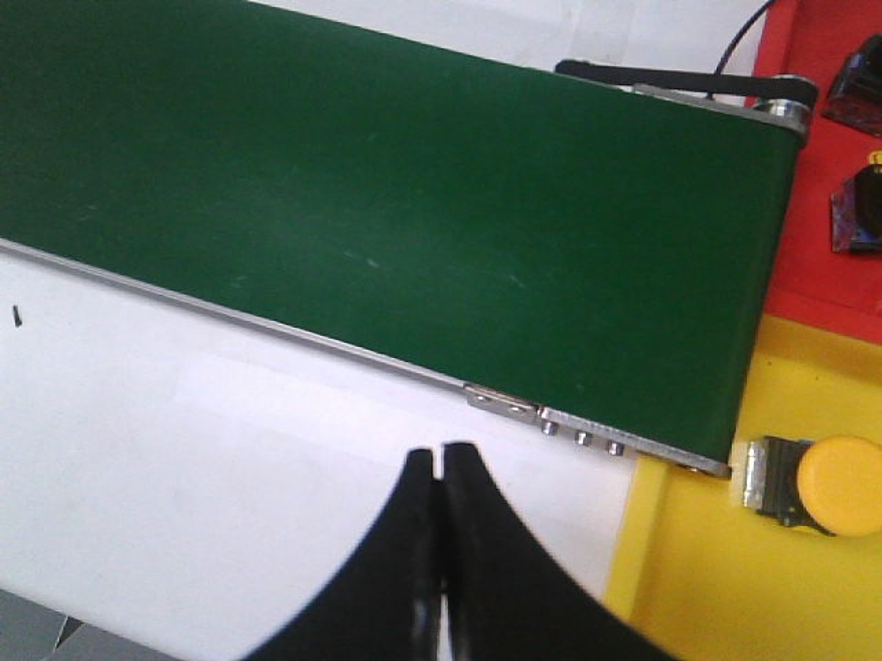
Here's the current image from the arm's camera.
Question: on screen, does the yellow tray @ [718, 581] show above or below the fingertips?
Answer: Below

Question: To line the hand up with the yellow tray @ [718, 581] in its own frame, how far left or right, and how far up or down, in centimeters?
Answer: right: 13.0 / down: 15.9

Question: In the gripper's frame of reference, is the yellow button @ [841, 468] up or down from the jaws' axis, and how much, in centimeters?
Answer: down: 7.3

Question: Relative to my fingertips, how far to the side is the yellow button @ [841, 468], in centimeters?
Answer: right: 15.0

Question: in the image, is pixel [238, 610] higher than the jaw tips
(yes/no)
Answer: No

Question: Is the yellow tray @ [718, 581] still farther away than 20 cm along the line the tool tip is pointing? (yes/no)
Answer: No

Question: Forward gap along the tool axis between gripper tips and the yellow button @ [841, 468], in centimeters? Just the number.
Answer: 11.8

